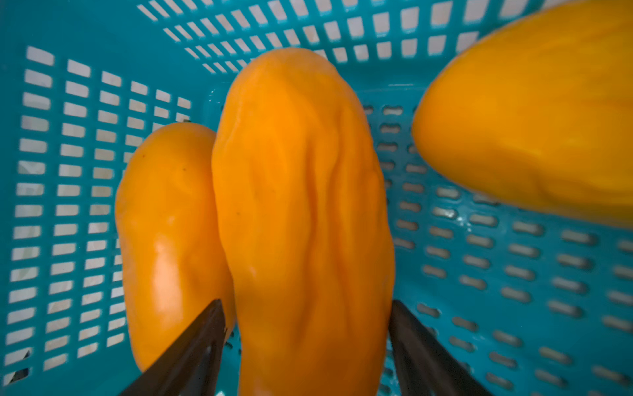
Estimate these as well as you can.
point-to-point distance the mango at pixel (300, 205)–pixel (437, 237) ... 73 mm.
point-to-point distance pixel (287, 309)–pixel (170, 15) ... 141 mm.
point-to-point distance pixel (143, 228)–pixel (313, 299) ... 88 mm.
point-to-point distance pixel (419, 111)–pixel (293, 304) ... 75 mm.
pixel (143, 228) camera distance ... 104 mm.
